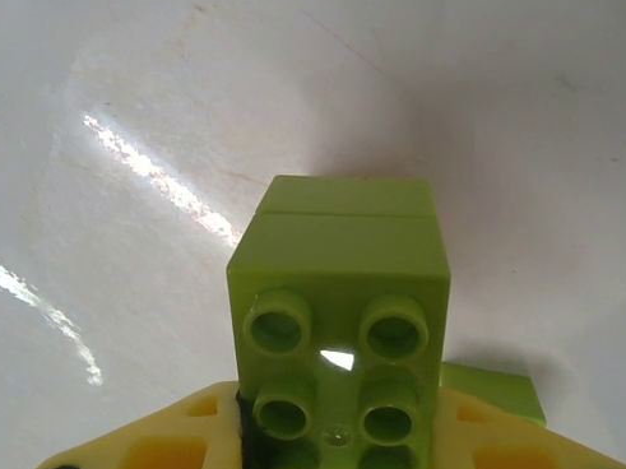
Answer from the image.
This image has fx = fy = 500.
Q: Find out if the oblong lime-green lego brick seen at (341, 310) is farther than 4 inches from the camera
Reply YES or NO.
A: NO.
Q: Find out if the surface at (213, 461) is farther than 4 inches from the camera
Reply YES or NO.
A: NO.
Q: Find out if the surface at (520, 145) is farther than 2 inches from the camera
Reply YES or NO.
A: YES.
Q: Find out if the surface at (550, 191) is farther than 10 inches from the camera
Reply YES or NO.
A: NO.
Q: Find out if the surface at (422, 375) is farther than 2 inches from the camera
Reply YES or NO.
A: YES.
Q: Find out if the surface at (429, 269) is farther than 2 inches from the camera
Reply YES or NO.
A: YES.
